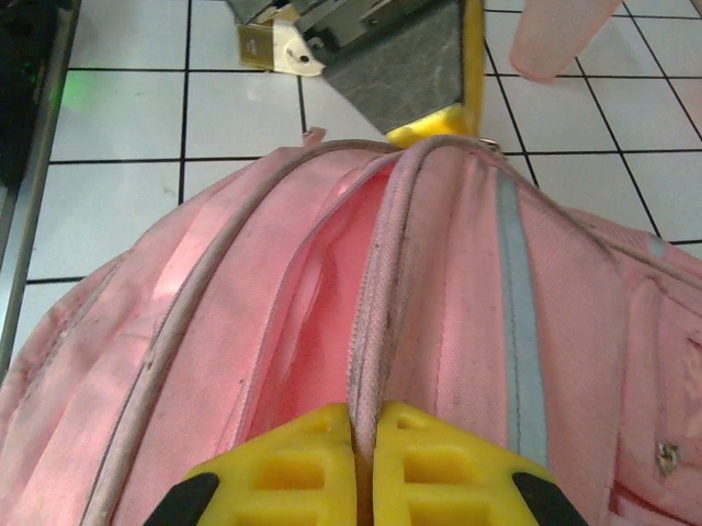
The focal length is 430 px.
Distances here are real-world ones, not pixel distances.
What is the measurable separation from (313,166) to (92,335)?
0.112 m

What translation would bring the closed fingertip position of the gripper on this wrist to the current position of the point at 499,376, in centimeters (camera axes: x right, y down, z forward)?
(3.7, -0.6, 2.1)

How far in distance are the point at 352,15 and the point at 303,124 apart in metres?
0.228

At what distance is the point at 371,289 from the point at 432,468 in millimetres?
40

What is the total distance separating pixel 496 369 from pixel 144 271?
0.487 ft

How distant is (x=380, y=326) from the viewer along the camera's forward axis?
9.1cm

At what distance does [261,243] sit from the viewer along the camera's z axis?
15.2 cm

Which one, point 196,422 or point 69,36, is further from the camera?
point 69,36

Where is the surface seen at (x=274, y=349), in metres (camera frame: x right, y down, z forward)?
(-0.024, 0.026, 0.136)

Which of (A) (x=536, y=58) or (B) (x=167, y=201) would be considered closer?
(B) (x=167, y=201)

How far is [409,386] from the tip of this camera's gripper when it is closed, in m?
0.017

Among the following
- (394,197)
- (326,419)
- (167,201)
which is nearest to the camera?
(326,419)

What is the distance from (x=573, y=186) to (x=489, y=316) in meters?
0.321

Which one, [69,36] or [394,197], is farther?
[69,36]

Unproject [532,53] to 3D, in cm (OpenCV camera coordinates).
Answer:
(17.6, -20.7, 41.5)

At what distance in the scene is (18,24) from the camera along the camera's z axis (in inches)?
14.36

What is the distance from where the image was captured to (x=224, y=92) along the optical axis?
38.1cm

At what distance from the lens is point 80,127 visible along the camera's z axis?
1.137 ft

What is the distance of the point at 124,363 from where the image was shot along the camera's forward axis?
0.153 metres

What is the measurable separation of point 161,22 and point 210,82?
9.0cm

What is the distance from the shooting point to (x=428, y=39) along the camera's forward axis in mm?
149

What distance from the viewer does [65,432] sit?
0.470 ft

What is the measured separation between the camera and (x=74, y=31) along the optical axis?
388mm

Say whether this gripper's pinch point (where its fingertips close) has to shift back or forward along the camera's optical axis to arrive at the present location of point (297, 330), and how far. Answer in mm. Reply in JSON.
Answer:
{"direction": "forward", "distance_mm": 49}

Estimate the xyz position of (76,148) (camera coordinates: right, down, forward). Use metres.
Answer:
(-0.216, -0.094, 0.338)

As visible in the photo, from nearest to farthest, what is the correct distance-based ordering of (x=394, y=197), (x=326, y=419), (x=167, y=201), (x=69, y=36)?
(x=326, y=419) < (x=394, y=197) < (x=167, y=201) < (x=69, y=36)

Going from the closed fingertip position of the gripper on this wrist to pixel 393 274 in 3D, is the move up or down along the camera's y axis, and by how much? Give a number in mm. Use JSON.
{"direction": "up", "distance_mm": 33}
